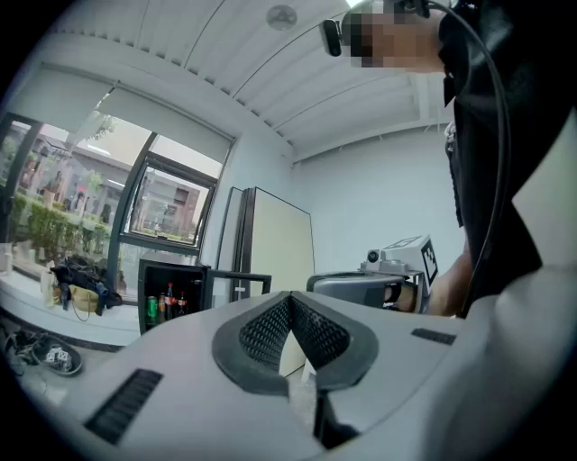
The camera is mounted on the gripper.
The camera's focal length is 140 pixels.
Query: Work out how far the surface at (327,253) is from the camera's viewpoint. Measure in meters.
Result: 1.51
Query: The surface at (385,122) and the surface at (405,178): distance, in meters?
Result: 0.83
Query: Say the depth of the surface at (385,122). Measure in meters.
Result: 1.25
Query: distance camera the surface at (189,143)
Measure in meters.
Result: 1.16
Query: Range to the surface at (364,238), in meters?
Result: 1.30
